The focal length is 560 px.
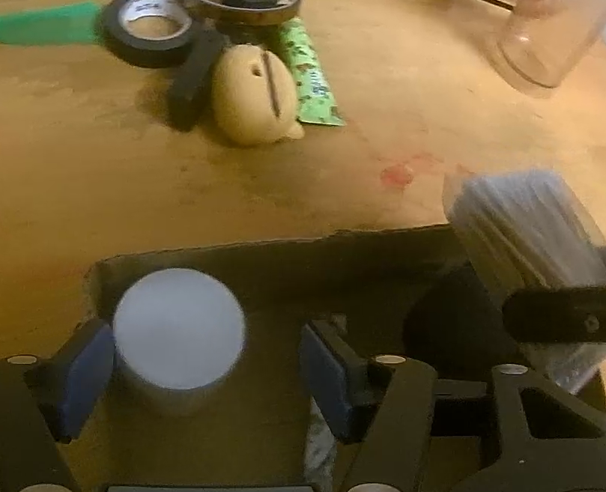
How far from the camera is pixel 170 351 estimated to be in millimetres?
199

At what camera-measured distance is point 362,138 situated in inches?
14.05

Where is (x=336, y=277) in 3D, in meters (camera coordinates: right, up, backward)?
(0.016, -0.015, -0.265)

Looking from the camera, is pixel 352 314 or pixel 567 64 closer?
pixel 352 314

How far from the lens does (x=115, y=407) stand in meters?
0.235

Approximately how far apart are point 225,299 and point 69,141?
0.516 feet

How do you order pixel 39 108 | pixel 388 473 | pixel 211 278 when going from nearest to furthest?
1. pixel 388 473
2. pixel 211 278
3. pixel 39 108

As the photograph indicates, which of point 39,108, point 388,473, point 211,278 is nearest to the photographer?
point 388,473

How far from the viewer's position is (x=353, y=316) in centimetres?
28.2

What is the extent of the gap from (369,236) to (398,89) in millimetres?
184

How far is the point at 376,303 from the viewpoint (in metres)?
0.287

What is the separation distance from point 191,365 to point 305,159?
0.173m

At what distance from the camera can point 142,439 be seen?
0.233m

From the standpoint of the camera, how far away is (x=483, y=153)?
0.383 metres

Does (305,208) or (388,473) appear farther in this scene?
(305,208)

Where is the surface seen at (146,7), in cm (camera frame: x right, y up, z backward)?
(-10.6, 16.7, -35.4)

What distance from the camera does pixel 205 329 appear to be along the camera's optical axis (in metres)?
0.206

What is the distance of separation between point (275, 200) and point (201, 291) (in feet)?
0.384

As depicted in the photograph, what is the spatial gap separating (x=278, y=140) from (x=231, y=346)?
6.56 inches

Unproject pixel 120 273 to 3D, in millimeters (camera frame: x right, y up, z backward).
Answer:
(-69, -11, -205)

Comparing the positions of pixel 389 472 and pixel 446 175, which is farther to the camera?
pixel 446 175

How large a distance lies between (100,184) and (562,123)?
0.367 metres

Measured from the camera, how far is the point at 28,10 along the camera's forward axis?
33.7 centimetres
